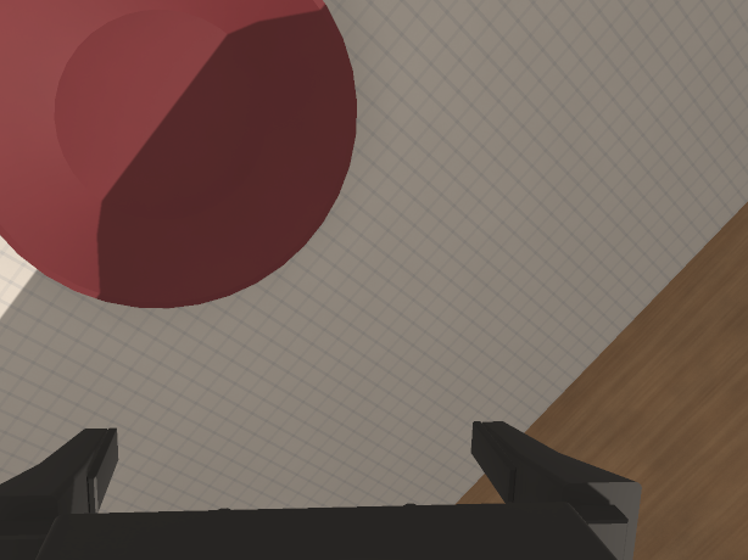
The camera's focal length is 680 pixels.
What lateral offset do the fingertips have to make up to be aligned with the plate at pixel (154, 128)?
It's 5.2cm to the left.

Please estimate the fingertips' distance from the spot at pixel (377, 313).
Estimated at 19.9cm.

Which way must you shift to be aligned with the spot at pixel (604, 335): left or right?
right

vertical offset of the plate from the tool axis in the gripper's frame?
7.8cm up relative to the gripper axis.

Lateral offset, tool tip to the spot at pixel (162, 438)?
6.0cm to the left, approximately.

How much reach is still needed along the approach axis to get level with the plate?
The plate is 13.9cm ahead.

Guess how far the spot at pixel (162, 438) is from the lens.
36.5cm or so.

